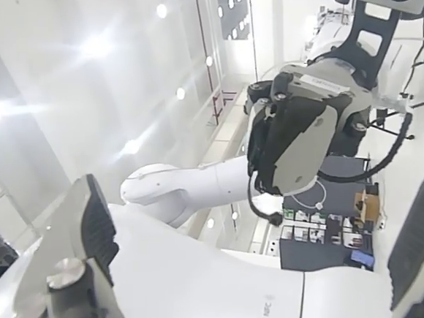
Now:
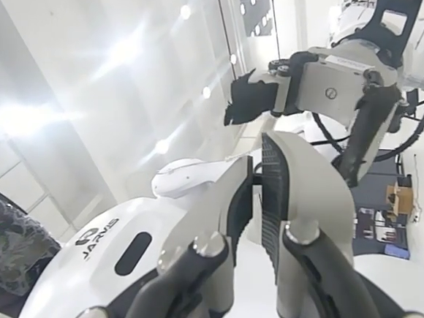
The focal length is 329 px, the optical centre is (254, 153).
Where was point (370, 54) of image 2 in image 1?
[345, 74]
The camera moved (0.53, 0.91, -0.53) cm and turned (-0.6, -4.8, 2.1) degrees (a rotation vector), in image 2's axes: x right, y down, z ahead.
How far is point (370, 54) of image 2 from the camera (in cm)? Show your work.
Same point in image 1: (345, 74)
Lens distortion: small
Without the rotation = (345, 74) rotated by (0.6, 4.8, -2.1) degrees = (373, 64)
Parallax in y = 64 - 54 = 10 px
Pixels from centre = 64 - 153 = -89 px
Depth = (focal length * move down - pixels from centre * move ahead) / parallax = (329 * 0.91 - (-89) * (-0.53)) / 10 = (299.39 - 47.17) / 10 = 252.22 / 10 = 25.2 cm
